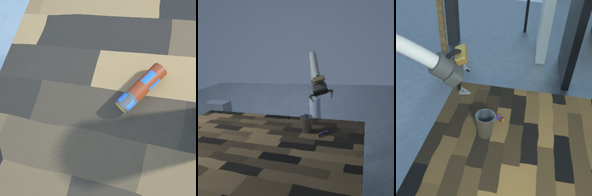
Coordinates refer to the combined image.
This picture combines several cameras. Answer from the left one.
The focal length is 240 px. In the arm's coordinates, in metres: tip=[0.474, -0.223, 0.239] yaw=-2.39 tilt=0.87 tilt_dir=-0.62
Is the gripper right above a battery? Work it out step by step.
Battery: at (141, 87)
Where the gripper would land if lowered straight down: (139, 177)
Gap right in the image ~ 0.011 m
Gap up in the image ~ 0.092 m
Image right, in the arm's axes = (cos(yaw), sin(yaw)) = (cos(-2.39), sin(-2.39)) = (-0.731, -0.683)
Image up, in the arm's axes = (-sin(yaw), cos(yaw)) = (0.683, -0.731)
Move = gap right * image right + gap up * image up = 0.011 * (-0.731, -0.683) + 0.092 * (0.683, -0.731) = (0.055, -0.075) m
New position = tip + move = (0.474, -0.223) + (0.055, -0.075) = (0.529, -0.298) m
Length of the move = sqrt(0.055**2 + (-0.075)**2) = 0.093 m
Lined up (within 0.02 m)? 0.093 >= 0.02, so no
